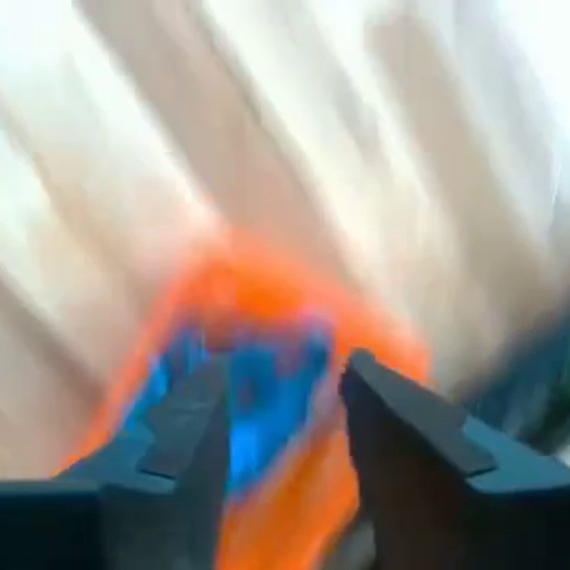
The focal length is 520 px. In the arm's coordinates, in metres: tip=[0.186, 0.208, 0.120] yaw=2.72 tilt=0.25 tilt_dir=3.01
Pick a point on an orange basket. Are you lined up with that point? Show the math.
Orange basket: at (244, 284)
Spot straight below the gripper: (200, 245)
Gap right in the picture ≈ 0.020 m
Gap up in the picture ≈ -0.018 m
Picture right, in the arm's axes = (cos(yaw), sin(yaw)) = (cos(2.72), sin(2.72)) = (-0.912, 0.409)
Picture up, in the arm's axes = (-sin(yaw), cos(yaw)) = (-0.409, -0.912)
Move = gap right × picture right + gap up × picture up = 0.020 × (-0.912, 0.409) + (-0.018) × (-0.409, -0.912) = (-0.011, 0.025) m
Goal = tip + move = (0.186, 0.208) + (-0.011, 0.025) = (0.175, 0.233) m
Length of the move = √((-0.011)² + 0.025²) = 0.027 m
Lined up (within 0.02 m)? 0.027 ≥ 0.02, so no
